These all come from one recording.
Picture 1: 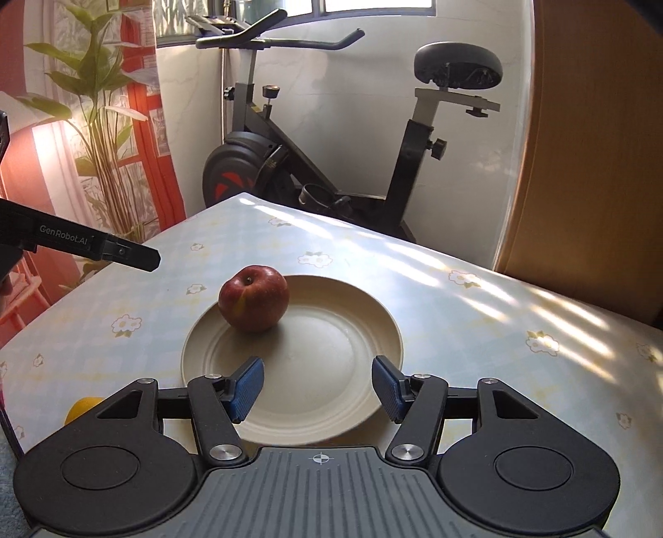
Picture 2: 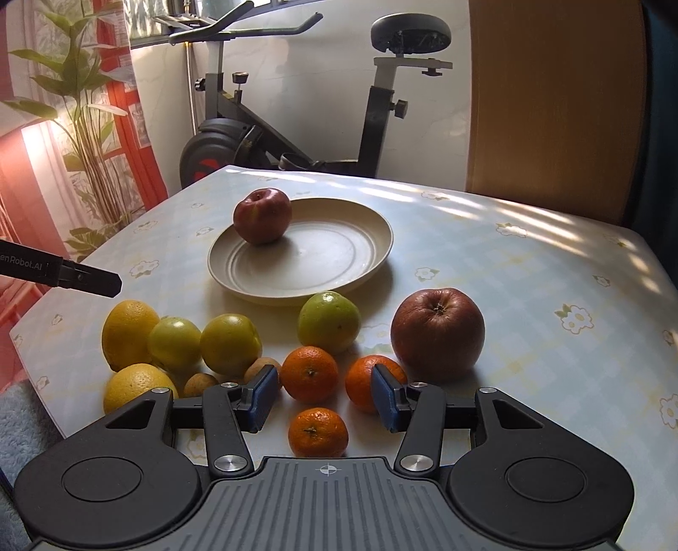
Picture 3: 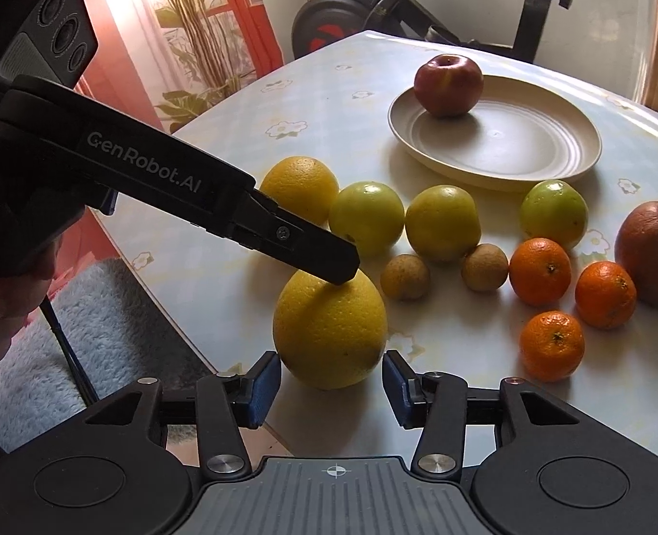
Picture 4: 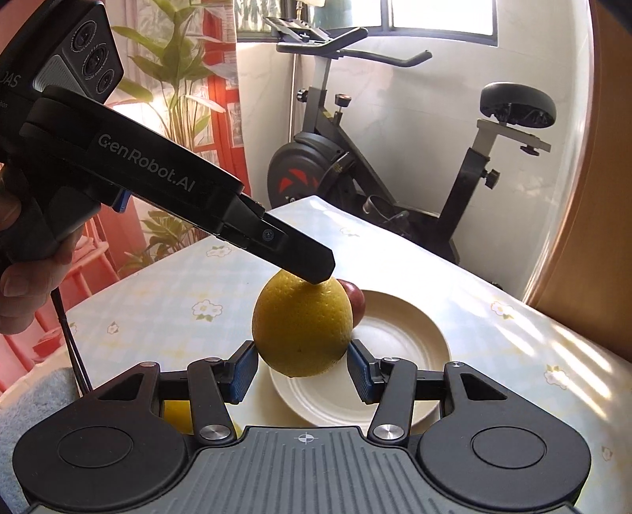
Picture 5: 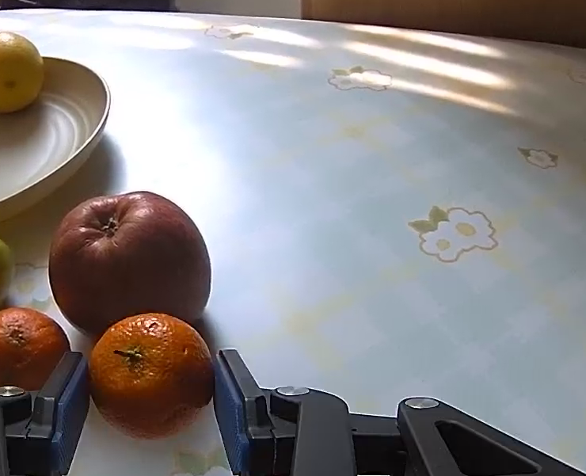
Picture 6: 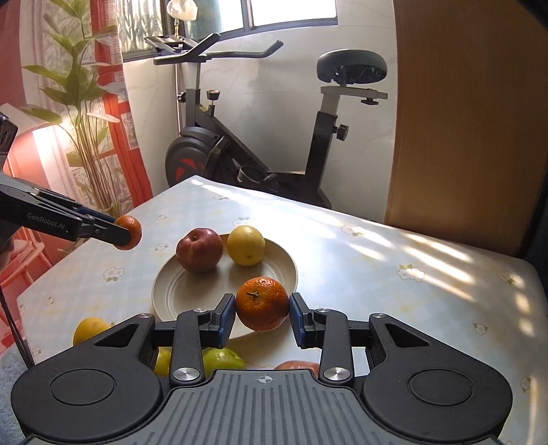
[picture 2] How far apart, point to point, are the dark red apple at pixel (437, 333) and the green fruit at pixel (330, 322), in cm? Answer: approx. 7.3 centimetres
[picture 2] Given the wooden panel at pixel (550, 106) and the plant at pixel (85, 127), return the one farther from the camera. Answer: the plant
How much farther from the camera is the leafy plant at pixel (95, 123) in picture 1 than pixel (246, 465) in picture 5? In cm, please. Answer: 43.6 centimetres
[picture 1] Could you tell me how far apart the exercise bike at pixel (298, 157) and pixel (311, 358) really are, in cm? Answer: approx. 75.5 centimetres
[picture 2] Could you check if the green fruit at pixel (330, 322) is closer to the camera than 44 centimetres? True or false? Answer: true
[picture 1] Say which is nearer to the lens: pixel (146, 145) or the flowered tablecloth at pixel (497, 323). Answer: the flowered tablecloth at pixel (497, 323)
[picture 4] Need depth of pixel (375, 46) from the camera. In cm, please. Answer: approx. 86.8 centimetres
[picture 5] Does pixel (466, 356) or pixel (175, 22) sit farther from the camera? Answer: pixel (175, 22)
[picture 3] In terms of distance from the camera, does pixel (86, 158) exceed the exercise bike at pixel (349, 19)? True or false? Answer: false
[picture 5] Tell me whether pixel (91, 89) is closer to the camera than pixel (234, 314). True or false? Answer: false
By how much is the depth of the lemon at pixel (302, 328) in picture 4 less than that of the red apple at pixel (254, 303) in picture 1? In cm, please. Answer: 15.2 centimetres
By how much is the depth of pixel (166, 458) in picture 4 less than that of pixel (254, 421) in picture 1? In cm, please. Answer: 18.3 centimetres
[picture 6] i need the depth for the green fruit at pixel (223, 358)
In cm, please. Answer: approx. 22.1 centimetres
